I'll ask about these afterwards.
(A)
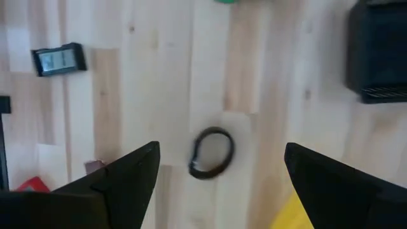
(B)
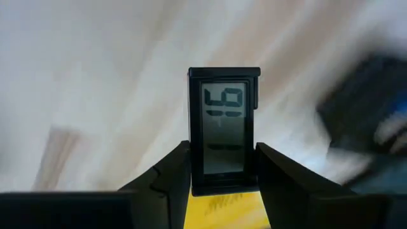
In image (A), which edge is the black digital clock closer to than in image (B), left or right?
Left.
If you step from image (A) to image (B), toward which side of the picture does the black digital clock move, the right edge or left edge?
Right edge.
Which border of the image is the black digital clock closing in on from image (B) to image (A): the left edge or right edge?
Left edge.
